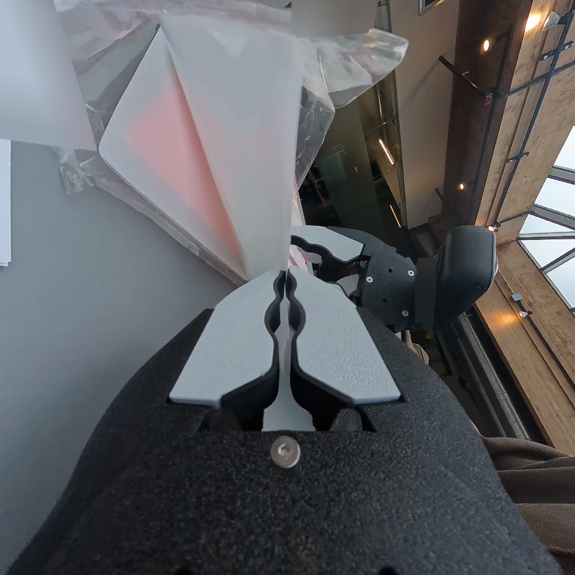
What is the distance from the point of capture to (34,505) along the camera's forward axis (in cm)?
7.7

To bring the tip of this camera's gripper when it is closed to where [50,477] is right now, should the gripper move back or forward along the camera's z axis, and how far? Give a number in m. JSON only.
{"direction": "back", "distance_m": 0.062}

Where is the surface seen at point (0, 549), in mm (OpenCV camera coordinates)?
(-82, 75, 69)

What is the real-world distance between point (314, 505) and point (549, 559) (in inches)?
1.56

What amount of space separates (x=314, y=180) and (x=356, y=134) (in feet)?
3.630

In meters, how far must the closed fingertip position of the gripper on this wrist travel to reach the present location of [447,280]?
0.099

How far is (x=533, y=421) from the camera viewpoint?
399.0cm

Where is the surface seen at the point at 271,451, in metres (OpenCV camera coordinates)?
(-0.003, 0.034, 0.050)

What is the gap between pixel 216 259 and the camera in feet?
0.655

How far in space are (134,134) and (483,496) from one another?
21.7cm

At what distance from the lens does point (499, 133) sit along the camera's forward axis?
2.999m

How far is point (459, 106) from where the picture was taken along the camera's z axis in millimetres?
3797

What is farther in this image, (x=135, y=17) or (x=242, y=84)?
(x=135, y=17)

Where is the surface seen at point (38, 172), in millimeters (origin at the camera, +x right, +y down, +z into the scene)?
(-112, -52, 109)

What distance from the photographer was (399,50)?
19.1cm

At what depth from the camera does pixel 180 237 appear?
6.87 inches

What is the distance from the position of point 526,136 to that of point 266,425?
453.0 cm

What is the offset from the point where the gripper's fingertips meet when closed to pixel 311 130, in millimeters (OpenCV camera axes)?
(20, -120, 54)

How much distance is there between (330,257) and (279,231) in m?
0.117

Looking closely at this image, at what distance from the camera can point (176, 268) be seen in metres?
0.166

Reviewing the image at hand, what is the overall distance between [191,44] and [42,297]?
0.210 meters

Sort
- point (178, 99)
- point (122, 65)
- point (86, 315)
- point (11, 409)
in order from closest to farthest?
point (11, 409) → point (86, 315) → point (122, 65) → point (178, 99)

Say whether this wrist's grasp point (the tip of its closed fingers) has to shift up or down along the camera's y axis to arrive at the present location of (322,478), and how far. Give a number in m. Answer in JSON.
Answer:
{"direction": "down", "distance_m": 0.046}

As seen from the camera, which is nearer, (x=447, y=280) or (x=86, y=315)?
(x=86, y=315)

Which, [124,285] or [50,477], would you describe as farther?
[124,285]

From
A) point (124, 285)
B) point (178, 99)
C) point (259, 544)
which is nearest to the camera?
point (259, 544)

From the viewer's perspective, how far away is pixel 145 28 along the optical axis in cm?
18.4
